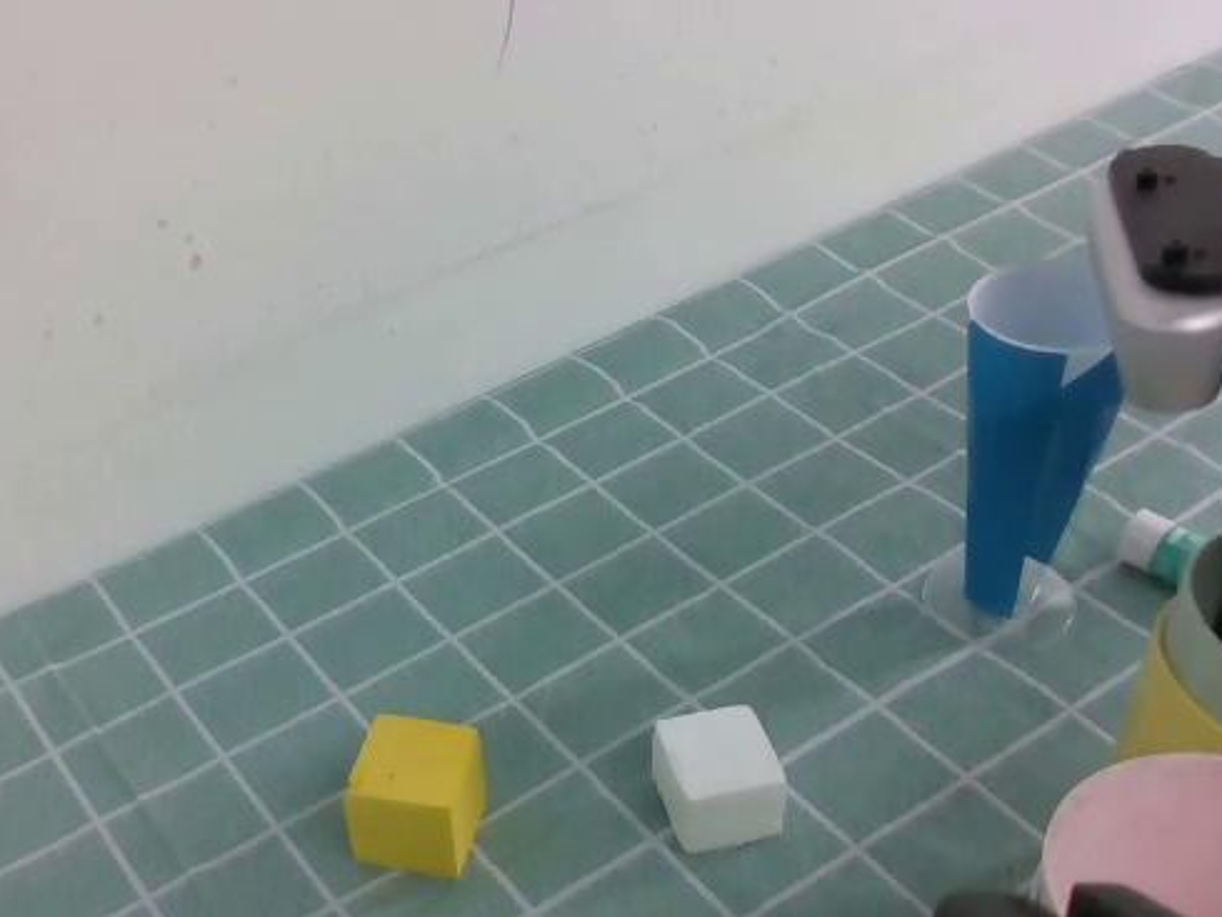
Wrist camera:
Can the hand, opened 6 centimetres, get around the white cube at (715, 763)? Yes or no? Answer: yes
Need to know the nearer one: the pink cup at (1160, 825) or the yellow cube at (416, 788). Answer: the pink cup
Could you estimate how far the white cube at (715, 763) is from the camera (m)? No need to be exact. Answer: approx. 0.48 metres
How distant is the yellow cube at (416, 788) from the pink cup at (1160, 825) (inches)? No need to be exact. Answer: approx. 8 inches
